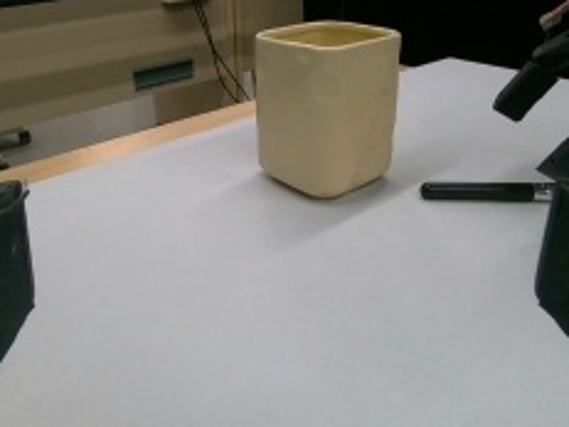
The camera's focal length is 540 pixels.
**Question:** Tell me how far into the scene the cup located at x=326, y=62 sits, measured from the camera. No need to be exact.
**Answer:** about 0.33m

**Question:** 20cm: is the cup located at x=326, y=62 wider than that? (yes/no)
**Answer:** no

